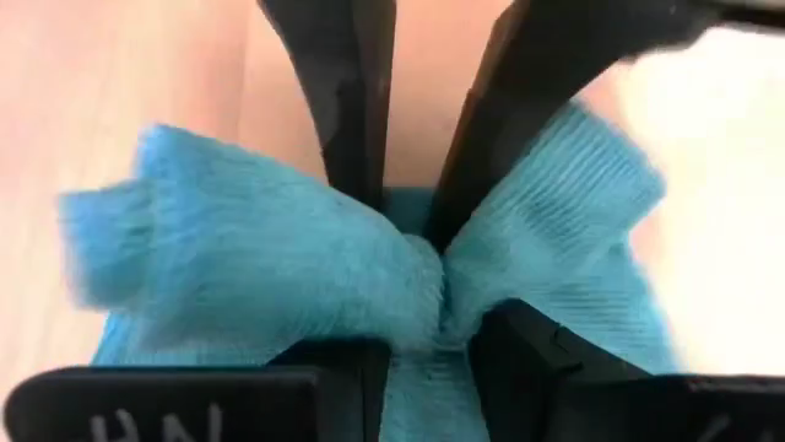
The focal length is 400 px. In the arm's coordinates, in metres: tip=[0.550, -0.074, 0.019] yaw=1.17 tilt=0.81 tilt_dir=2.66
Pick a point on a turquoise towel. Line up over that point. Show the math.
Turquoise towel: at (236, 263)
Spot straight below the gripper: (432, 293)
Gap right in the picture ≈ -0.044 m
Gap up in the picture ≈ -0.003 m
Picture right, in the arm's axes = (cos(yaw), sin(yaw)) = (cos(1.17), sin(1.17)) = (0.390, 0.921)
Picture up, in the arm's axes = (-sin(yaw), cos(yaw)) = (-0.921, 0.390)
Move = gap right · picture right + gap up · picture up = -0.044 · (0.390, 0.921) + (-0.003) · (-0.921, 0.390) = (-0.014, -0.042) m
Goal = tip + move = (0.550, -0.074) + (-0.014, -0.042) = (0.536, -0.116) m
Length of the move = √((-0.014)² + (-0.042)²) = 0.044 m
Lined up already (within 0.02 m)? 0.044 ≥ 0.02, so no
